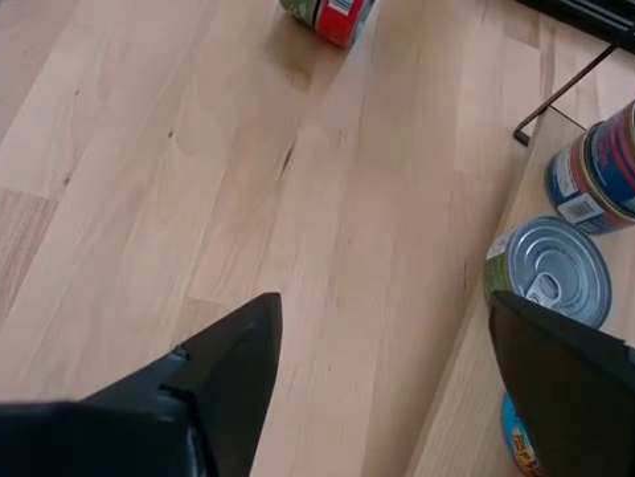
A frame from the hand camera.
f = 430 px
(1) Hey, which is nearer the camera, point (16, 35) or point (316, 36)?
Solution: point (16, 35)
(2) what depth is point (451, 203) at
(in centimetres) No need to be exact. Number only.
Solution: 37
(3) Estimate how far from the lens point (418, 361) is. (in centimetres) No need to be exact. Number only.
Solution: 32
(4) camera to point (499, 130) distance pls
(in centimetres) No need to be exact. Number only.
Solution: 41
(5) need distance point (499, 130) to point (418, 361)
(in centimetres) No need to be exact. Number only.
Solution: 24
(6) Straight-line distance, point (318, 395) to point (494, 319)? (in centimetres) No need to be exact. Number only.
Solution: 22
(7) What's the 3D distance point (16, 35) to point (316, 36)? (in centimetres) No need to be exact. Number only.
Solution: 23
